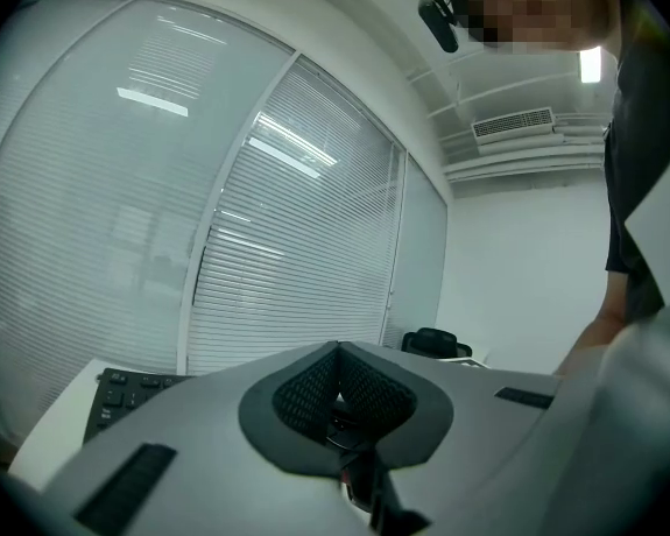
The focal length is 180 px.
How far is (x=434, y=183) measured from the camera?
4.964 feet

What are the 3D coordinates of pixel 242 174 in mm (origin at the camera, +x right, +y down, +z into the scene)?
(-332, -334, 539)

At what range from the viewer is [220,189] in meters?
0.483

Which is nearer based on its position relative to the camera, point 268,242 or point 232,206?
point 232,206

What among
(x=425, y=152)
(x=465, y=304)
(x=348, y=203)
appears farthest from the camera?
(x=465, y=304)

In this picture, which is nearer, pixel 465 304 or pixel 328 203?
pixel 328 203

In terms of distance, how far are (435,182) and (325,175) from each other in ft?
4.541

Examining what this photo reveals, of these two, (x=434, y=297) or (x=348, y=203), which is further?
(x=434, y=297)

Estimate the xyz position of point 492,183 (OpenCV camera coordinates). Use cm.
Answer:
(193.4, -101.3, 158.3)

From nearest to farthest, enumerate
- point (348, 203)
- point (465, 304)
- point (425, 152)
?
point (348, 203)
point (425, 152)
point (465, 304)

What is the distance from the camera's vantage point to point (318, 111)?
0.702 m

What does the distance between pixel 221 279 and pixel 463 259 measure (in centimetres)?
213.1

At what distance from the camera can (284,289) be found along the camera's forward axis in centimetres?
68.3

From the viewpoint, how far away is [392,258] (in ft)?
3.669

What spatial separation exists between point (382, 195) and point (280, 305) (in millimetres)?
882

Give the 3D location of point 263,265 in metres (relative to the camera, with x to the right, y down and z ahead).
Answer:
(-0.263, -0.009, 0.624)

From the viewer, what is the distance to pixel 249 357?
23.70 inches

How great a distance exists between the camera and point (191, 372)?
46.4 cm

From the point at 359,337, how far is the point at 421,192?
50.31 inches

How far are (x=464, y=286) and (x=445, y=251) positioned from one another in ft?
1.453

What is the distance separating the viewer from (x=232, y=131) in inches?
18.94

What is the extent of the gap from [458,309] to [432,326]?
1.085 ft

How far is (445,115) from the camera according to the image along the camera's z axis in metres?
1.483
